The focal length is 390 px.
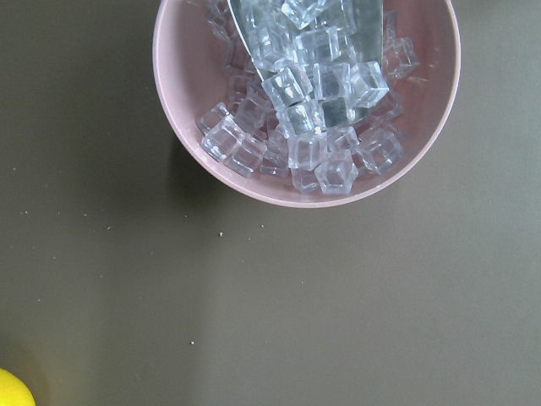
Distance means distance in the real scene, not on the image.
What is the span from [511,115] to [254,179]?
0.246 m

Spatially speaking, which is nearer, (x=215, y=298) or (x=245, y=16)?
(x=245, y=16)

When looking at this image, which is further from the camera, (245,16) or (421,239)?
(421,239)

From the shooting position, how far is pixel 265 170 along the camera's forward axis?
296mm

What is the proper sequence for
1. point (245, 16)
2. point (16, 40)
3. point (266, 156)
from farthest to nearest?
point (16, 40)
point (266, 156)
point (245, 16)

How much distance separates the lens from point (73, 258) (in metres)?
0.343

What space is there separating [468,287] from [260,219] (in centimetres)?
19.6

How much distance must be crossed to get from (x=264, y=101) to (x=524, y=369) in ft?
1.086

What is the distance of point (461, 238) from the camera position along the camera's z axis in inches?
13.77

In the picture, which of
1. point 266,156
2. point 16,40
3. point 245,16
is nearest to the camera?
point 245,16

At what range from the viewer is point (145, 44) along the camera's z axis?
1.131 ft

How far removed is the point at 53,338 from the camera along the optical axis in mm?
343

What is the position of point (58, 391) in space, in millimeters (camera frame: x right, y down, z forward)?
(-188, 167, 344)

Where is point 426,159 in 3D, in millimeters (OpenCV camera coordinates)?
(138, -38, 350)

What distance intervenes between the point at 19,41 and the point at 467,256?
17.34 inches

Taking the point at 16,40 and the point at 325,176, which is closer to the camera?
the point at 325,176

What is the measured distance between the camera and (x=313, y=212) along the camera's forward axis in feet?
1.141

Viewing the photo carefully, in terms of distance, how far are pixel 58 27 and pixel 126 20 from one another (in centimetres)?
6.0

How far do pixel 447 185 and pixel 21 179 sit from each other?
0.377m

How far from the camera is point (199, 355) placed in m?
0.346

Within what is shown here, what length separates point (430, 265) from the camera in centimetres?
34.9

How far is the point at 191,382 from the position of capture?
34.6 cm

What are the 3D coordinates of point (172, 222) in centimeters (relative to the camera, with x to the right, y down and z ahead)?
(-8.7, 1.9, 34.5)
